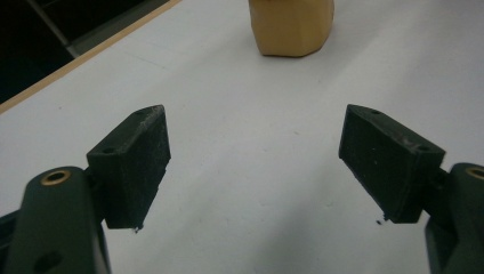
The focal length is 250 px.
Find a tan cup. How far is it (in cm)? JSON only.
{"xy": [291, 22], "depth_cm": 20.4}
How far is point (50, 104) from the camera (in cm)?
29.8
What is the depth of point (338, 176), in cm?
14.6
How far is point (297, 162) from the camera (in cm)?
15.9
